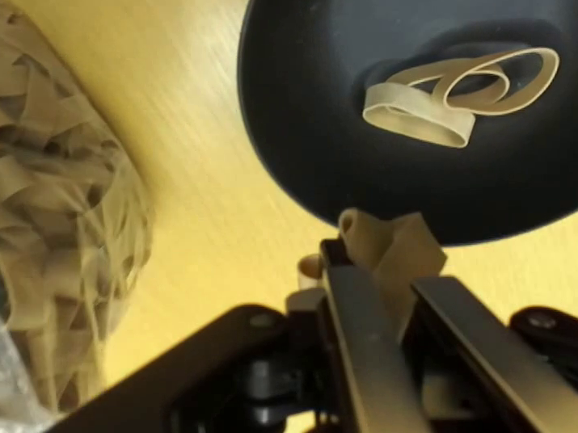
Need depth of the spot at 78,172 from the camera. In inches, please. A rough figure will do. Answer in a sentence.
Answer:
The spot at 78,172 is at a depth of 9 in.
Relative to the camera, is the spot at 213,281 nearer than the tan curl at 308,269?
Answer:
no
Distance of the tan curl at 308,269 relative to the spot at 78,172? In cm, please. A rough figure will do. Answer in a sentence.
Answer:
The tan curl at 308,269 lies at a distance from the spot at 78,172 of about 12 cm.
